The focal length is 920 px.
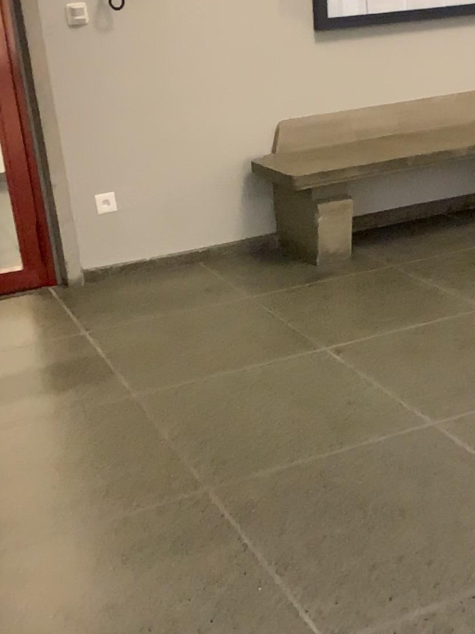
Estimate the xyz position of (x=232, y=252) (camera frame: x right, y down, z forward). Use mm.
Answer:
(-24, -312, 4392)

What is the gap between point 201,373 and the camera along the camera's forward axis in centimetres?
308

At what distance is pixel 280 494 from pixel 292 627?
0.52m

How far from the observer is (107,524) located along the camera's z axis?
7.41ft

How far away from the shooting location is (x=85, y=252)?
4172mm

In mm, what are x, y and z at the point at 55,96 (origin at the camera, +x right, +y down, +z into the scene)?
(-769, -933, 3914)

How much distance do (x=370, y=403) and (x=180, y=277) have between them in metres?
1.57

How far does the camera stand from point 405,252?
165 inches

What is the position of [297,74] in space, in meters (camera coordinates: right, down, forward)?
(0.28, -1.14, 4.30)

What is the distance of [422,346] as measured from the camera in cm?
311

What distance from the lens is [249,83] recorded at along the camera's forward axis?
13.9 ft

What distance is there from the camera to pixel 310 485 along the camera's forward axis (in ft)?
7.68

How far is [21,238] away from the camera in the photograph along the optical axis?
405 cm

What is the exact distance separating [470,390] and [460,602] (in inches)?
40.1

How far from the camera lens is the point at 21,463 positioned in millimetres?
2604

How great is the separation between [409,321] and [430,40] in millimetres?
1825
